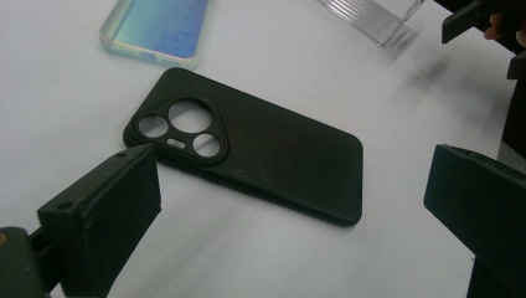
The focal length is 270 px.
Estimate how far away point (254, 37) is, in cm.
26.5
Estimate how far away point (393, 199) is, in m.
0.210
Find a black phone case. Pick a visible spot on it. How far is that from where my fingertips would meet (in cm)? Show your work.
Where the fingertips would meet: at (287, 153), depth ≈ 11.2 cm
Black phone case: at (287, 159), depth ≈ 18.8 cm
Ahead = object depth - fingertip depth = 18.8 - 11.2 = 7.6 cm
Right of the fingertips ≈ 0.7 cm
Down from the fingertips ≈ 0.5 cm
Total distance = √(ahead² + right² + down²) = √(7.6² + 0.7² + 0.5²) = 7.6 cm
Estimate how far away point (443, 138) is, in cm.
26.8
